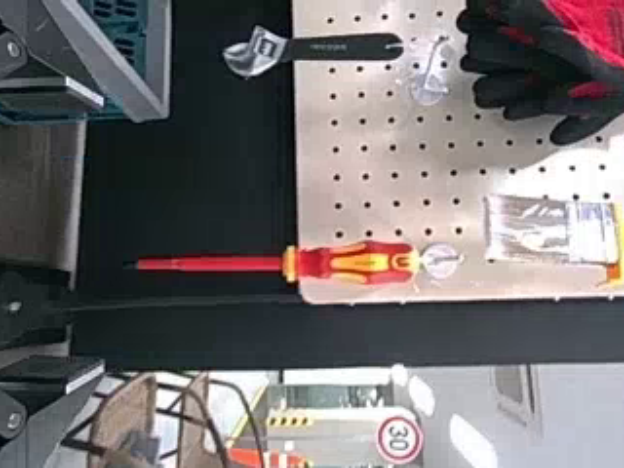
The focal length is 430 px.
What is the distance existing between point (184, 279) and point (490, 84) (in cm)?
35.7

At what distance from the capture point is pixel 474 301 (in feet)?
1.46

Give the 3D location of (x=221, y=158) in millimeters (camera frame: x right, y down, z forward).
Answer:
(-105, -86, 482)

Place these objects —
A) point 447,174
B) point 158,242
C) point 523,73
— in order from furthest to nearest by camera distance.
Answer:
point 158,242, point 447,174, point 523,73

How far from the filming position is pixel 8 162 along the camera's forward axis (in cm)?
38.5

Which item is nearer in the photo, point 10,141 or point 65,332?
point 10,141

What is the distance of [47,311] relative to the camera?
1.374ft

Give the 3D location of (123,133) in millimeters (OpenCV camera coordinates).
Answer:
(-225, -120, 493)

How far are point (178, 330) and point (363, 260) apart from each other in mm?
251

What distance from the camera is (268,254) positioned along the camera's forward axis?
1.520 ft

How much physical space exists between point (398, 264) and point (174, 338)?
0.895 feet

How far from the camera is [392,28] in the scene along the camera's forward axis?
44.8 cm

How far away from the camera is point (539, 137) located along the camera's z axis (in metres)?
0.43

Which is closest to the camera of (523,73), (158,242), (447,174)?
(523,73)

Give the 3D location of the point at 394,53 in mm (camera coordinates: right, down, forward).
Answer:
(67, -148, 349)

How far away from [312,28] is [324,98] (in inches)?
3.19

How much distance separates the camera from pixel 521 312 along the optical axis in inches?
17.36

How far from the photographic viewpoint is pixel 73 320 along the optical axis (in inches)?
18.35

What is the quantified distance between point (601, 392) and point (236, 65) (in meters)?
1.87

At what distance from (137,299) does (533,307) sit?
403 millimetres

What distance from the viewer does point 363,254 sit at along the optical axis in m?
0.31

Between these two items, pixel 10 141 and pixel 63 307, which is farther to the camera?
pixel 63 307
